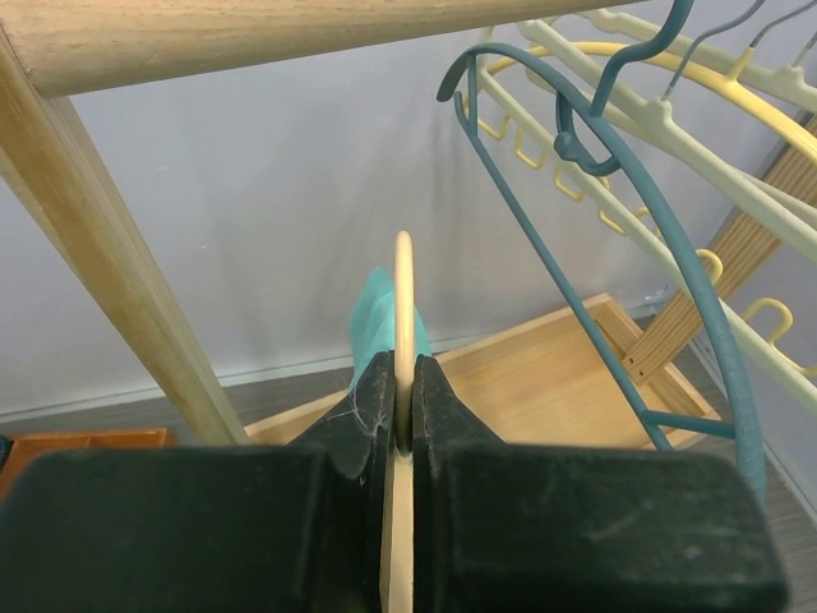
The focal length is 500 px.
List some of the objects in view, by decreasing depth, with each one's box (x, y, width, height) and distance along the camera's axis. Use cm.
- blue plastic hanger: [437, 43, 328, 458]; 46.4 cm
- white plastic hanger: [578, 9, 239, 105]; 28.6 cm
- yellow plastic hanger: [489, 42, 328, 123]; 26.3 cm
- blue plastic hanger: [554, 0, 140, 176]; 26.2 cm
- white plastic hanger: [518, 20, 299, 244]; 25.7 cm
- white plastic hanger: [480, 68, 337, 347]; 25.0 cm
- wooden clothes rack: [0, 0, 622, 444]; 12.2 cm

